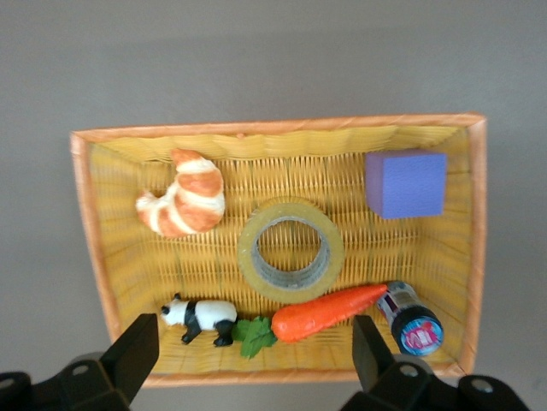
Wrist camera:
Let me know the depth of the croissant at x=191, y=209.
It's about 34 cm away.

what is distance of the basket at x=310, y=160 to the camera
Estimated at 38 cm.

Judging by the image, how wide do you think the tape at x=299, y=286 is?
About 11 cm, judging by the image.

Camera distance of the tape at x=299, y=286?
Maybe 36 cm.

